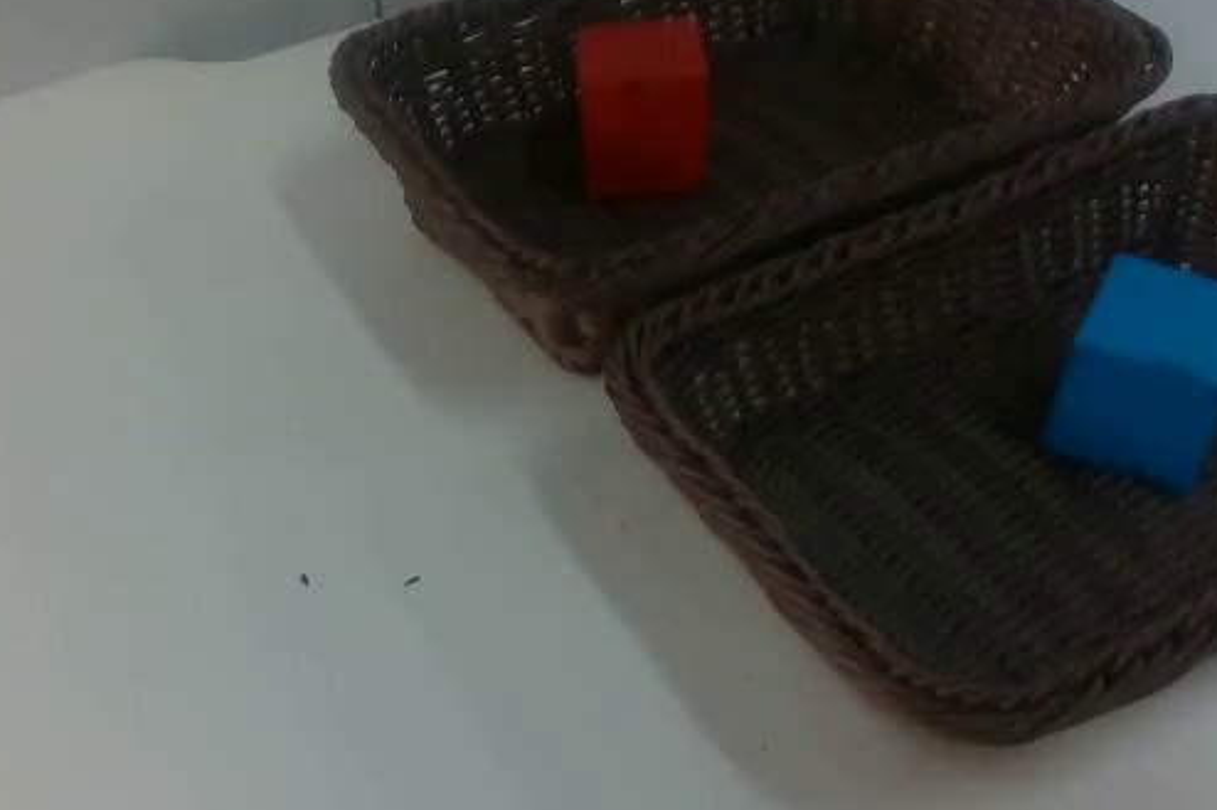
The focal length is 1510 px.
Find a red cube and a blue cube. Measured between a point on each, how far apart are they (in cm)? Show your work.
Red cube: pixel (644, 67), depth ≈ 58.4 cm
Blue cube: pixel (1146, 380), depth ≈ 48.3 cm
Gap in the image plane ≈ 19.7 cm
Depth gap = 58.4 − 48.3 = 10.1 cm
Total distance = √(gap in the image plane² + depth gap²) = √(19.7² + 10.1²) = 22.1 cm
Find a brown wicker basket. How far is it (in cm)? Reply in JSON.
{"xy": [878, 67], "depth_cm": 67.0}
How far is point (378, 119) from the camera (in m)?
0.572
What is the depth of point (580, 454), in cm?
55.1
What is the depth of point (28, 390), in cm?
59.1
